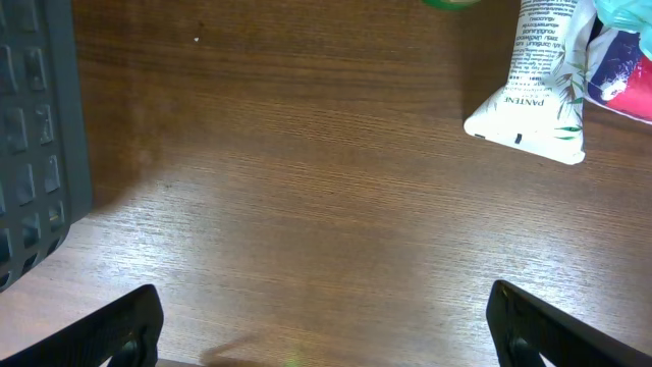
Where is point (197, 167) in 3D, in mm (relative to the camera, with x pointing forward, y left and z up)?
(284, 112, 14)

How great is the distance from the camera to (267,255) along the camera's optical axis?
30.5 cm

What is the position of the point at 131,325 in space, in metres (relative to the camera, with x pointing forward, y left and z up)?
(0.084, 0.050, -0.036)

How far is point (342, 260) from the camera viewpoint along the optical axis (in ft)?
0.983

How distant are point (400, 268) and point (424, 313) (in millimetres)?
53

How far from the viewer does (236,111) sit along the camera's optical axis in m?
0.265

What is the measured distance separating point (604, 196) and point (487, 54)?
0.149 meters

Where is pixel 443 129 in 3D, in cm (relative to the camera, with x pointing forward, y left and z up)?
(25.4, -9.0, 4.2)

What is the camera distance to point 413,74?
24.4cm

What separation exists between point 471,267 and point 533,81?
0.544ft

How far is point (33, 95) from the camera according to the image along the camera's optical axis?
21.5 centimetres

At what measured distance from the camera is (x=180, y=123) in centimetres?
27.3

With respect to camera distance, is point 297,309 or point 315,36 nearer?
point 315,36

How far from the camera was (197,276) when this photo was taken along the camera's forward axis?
320mm

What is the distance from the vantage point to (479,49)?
234 mm

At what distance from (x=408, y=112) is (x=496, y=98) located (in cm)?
6.2

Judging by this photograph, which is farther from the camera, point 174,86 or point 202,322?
point 202,322

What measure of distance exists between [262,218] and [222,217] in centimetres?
3.7

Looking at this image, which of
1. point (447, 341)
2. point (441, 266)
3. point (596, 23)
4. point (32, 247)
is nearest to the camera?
point (596, 23)

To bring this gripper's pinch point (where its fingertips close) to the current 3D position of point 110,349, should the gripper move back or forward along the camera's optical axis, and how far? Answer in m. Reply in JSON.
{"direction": "back", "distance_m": 0.018}

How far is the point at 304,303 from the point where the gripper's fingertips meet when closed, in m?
0.238

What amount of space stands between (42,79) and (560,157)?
1.140ft

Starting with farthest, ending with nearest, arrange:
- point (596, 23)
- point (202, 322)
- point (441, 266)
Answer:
point (202, 322) → point (441, 266) → point (596, 23)

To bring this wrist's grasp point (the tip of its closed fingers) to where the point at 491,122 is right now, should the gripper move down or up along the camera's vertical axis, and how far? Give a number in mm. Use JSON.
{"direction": "up", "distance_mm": 75}

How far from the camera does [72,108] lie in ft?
0.860

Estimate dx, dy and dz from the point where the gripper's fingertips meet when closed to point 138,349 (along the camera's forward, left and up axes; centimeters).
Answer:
(-0.8, 4.9, -1.0)

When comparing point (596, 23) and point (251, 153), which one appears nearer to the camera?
point (596, 23)
